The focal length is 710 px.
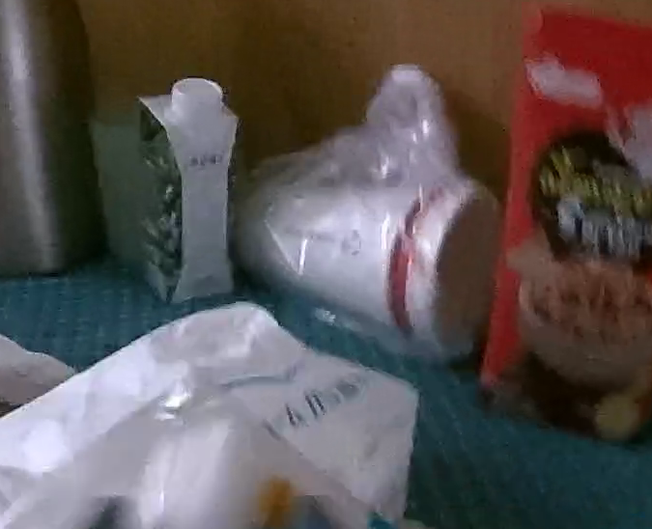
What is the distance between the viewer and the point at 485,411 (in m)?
0.325

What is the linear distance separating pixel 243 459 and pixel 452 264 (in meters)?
0.225

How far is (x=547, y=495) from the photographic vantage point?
0.897ft

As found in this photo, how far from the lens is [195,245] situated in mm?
406

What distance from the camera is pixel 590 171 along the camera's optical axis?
0.277 metres

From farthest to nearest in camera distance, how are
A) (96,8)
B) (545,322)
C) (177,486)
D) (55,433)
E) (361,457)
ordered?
(96,8) > (545,322) > (361,457) > (55,433) > (177,486)

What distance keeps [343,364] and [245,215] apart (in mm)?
203

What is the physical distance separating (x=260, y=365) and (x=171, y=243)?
19.8 cm

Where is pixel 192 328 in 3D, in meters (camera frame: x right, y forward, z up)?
(-0.043, 0.231, -0.021)

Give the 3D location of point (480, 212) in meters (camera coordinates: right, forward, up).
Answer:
(0.078, 0.356, 0.027)

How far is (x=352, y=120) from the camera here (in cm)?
44.7

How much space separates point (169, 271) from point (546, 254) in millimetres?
216

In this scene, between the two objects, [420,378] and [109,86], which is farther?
[109,86]

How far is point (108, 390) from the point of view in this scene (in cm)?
19.9

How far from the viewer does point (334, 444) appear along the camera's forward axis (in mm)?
210

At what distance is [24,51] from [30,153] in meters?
0.066

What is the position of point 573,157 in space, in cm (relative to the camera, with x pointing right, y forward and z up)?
(10.1, 27.9, 4.4)

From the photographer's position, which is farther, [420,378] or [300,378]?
[420,378]

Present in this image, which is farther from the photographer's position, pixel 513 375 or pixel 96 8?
pixel 96 8

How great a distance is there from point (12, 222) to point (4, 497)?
31.5 centimetres

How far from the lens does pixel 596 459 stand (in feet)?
0.972

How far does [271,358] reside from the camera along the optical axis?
22.3 centimetres

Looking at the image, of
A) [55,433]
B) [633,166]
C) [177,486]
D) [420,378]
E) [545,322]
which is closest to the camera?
[177,486]
